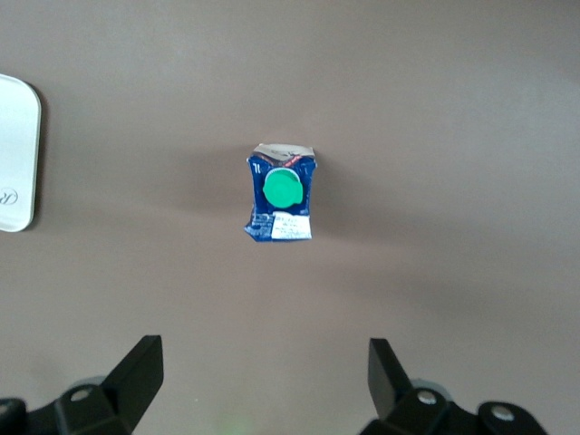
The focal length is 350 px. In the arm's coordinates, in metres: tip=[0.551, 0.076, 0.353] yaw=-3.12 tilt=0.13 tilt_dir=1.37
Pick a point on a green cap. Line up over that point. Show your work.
Green cap: at (283, 186)
Going straight down, the gripper lands at: (283, 241)
Gap right in the image ≈ 0.001 m
Gap up in the image ≈ 0.052 m
Image right, in the arm's axes = (cos(yaw), sin(yaw)) = (cos(-3.12), sin(-3.12)) = (-1.000, -0.022)
Image up, in the arm's axes = (-sin(yaw), cos(yaw)) = (0.022, -1.000)
Move = gap right · image right + gap up · image up = 0.001 · (-1.000, -0.022) + 0.052 · (0.022, -1.000) = (0.000, -0.052) m
New position = tip + move = (0.551, 0.076) + (0.000, -0.052) = (0.551, 0.024) m
Distance to move = √(0.000² + (-0.052)²) = 0.052 m
Lined up before the move (within 0.02 m)? 0.052 ≥ 0.02, so no
